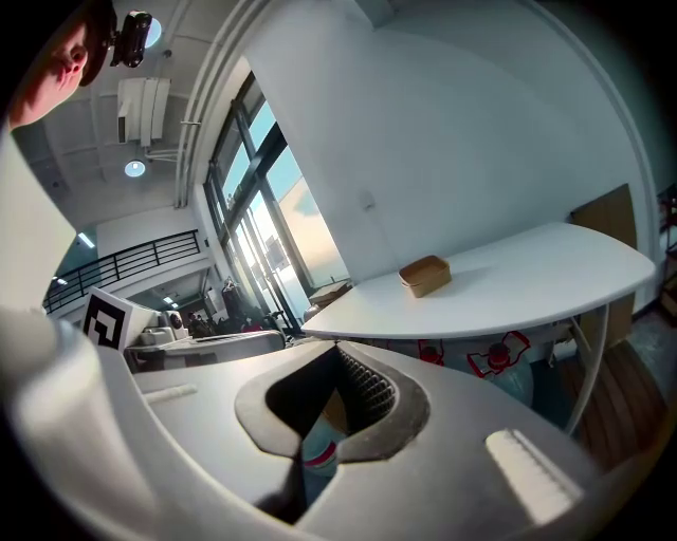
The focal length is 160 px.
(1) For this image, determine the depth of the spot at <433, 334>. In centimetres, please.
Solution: In camera coordinates, the spot at <433, 334> has a depth of 29.9cm.
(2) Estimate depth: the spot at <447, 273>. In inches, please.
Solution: The distance between the lens and the spot at <447, 273> is 18.8in.
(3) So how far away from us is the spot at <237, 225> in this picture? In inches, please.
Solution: The camera is separated from the spot at <237, 225> by 113.1in.
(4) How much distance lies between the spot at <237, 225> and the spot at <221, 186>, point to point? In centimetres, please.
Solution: The spot at <221, 186> lies at a distance from the spot at <237, 225> of about 132.1cm.
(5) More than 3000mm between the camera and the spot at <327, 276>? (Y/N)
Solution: N
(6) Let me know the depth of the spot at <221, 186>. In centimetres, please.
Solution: From the viewpoint of this photo, the spot at <221, 186> is 306.1cm away.
